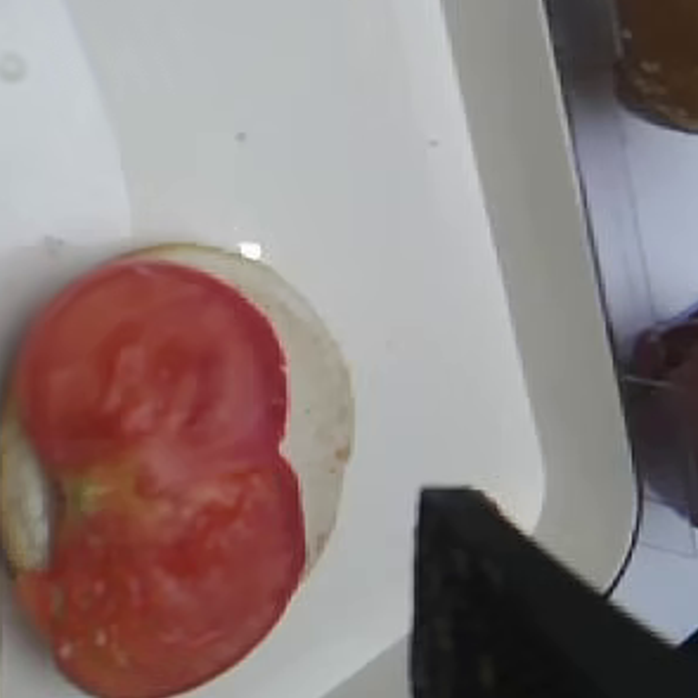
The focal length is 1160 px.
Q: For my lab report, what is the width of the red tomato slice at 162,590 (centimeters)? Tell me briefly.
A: The width of the red tomato slice at 162,590 is 5.8 cm.
